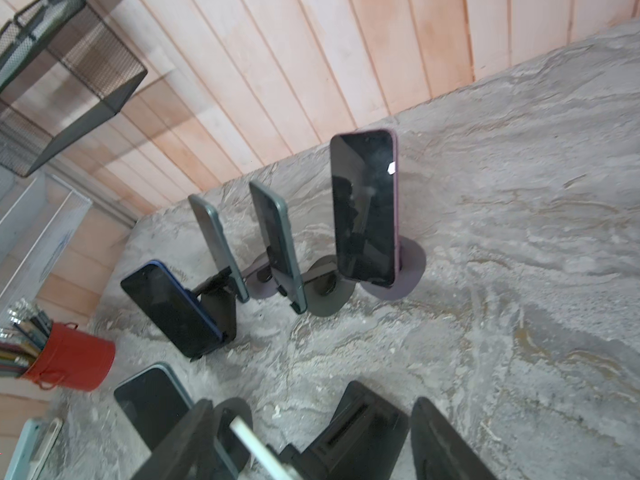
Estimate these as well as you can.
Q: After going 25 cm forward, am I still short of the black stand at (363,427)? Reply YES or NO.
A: NO.
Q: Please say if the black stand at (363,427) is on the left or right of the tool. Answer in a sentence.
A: In the photo, the black stand at (363,427) is found to the right of the gripper.
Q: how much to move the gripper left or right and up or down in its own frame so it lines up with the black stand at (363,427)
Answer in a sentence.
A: In the gripper's own frame, pointing the fingers straight at the black stand at (363,427) calls for a shift of 4.8 cm to the right and 16.9 cm down.
